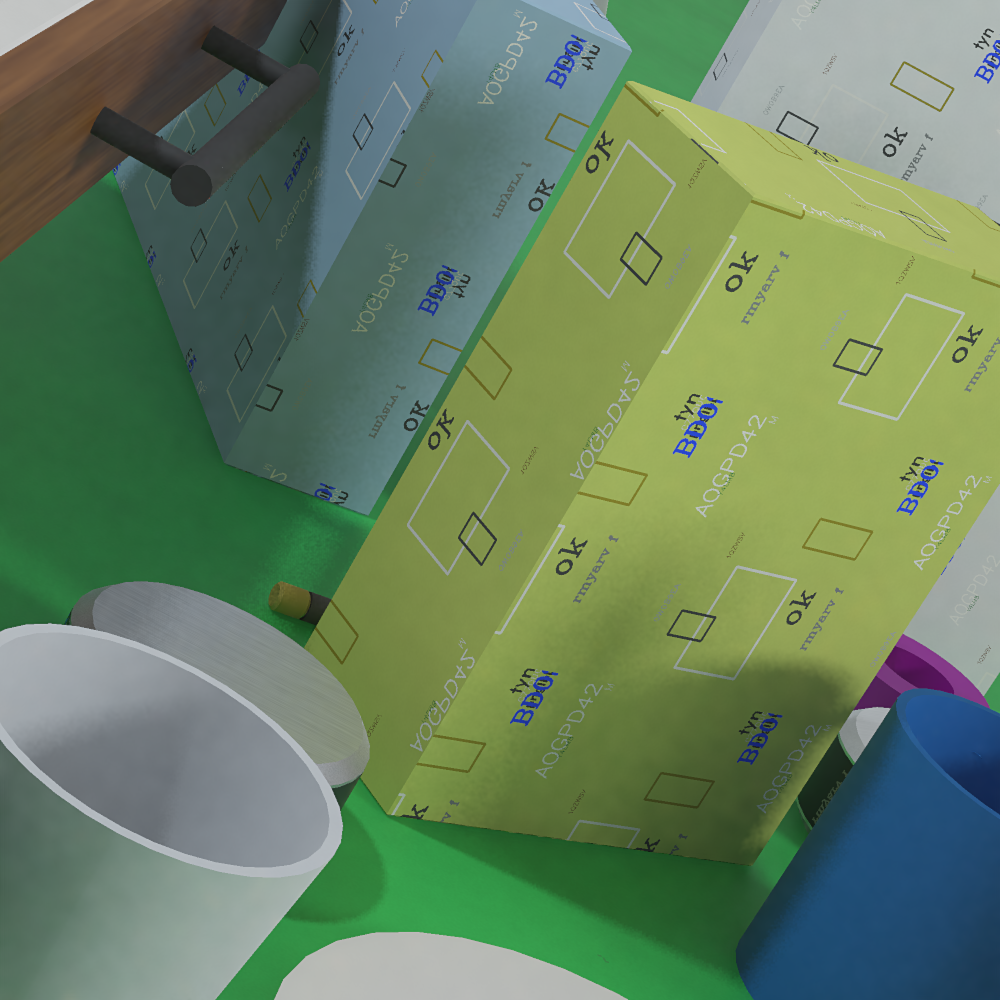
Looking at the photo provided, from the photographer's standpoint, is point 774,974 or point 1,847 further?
point 774,974

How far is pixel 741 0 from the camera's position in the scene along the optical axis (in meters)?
2.295

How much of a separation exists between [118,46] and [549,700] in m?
0.217

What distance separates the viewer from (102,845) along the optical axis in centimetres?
58.1

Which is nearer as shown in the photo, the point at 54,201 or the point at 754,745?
the point at 54,201

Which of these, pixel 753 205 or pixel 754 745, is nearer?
pixel 753 205

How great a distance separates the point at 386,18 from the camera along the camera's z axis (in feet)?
3.304

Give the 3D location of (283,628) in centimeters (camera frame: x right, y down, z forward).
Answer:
(-6.4, 3.8, 91.8)

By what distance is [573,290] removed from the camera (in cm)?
82.5

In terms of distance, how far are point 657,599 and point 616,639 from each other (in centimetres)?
1.6

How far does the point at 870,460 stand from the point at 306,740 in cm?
18.6

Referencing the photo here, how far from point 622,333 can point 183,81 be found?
0.188m

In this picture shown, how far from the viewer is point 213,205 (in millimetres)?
1092

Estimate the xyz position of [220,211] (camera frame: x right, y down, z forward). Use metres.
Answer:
(-0.098, -0.101, 1.084)

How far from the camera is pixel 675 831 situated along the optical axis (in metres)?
0.911

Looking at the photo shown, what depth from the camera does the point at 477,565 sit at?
83.4cm

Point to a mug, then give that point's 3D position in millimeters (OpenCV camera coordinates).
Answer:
(894, 870), at (106, 100, 833)

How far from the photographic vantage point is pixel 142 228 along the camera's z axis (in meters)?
1.151
